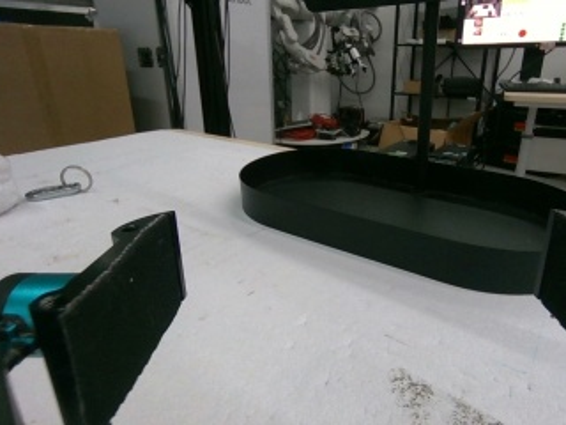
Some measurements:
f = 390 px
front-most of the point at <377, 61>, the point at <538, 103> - The point at <538, 103>.
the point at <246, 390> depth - 0.17 meters.
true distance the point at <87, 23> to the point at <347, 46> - 1.80 meters.
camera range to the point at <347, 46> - 2.95 meters.
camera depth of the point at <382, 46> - 3.24 meters.
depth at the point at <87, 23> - 1.98 meters.
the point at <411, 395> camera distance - 0.16 meters.
